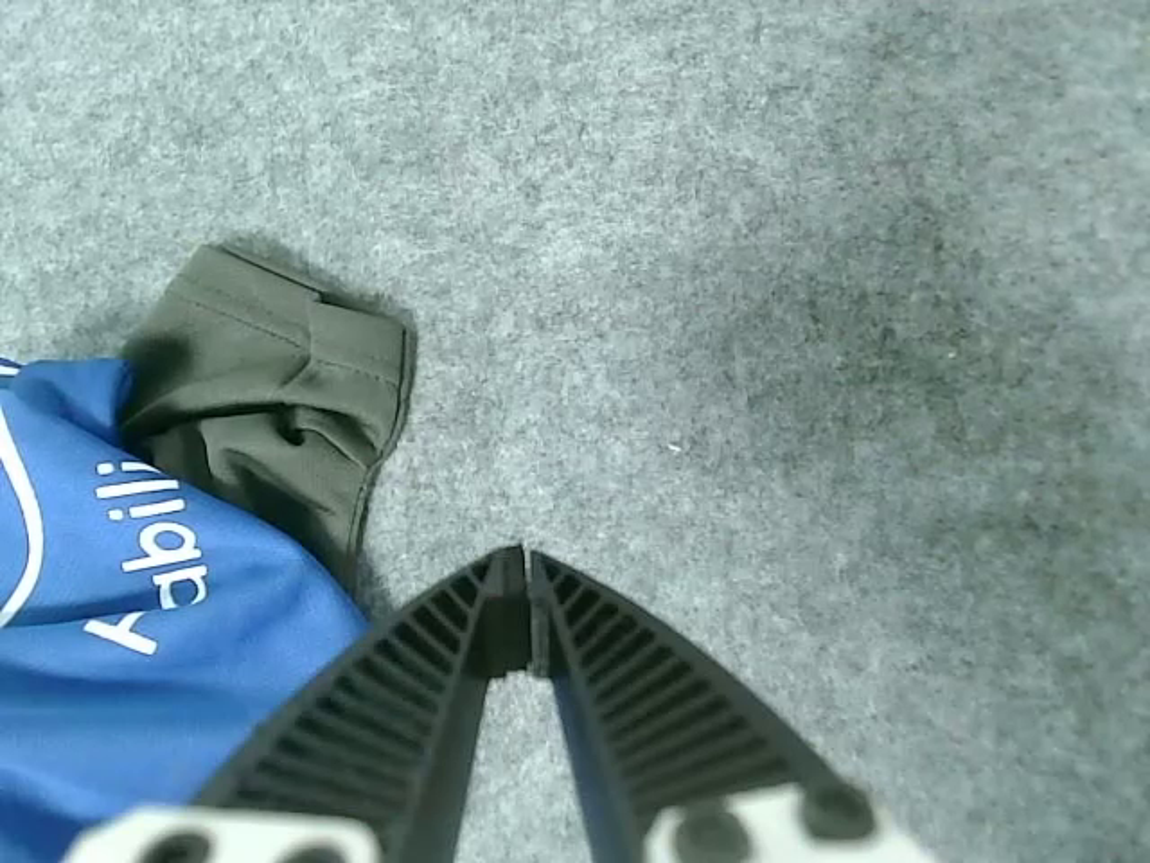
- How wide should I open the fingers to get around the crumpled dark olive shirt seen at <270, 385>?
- About 8.3 centimeters.
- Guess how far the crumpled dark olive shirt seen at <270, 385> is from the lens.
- About 22.5 centimeters.
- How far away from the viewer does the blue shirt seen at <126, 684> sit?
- About 20.1 centimeters.
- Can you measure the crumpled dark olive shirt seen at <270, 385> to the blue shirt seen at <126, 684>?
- About 8.3 centimeters.
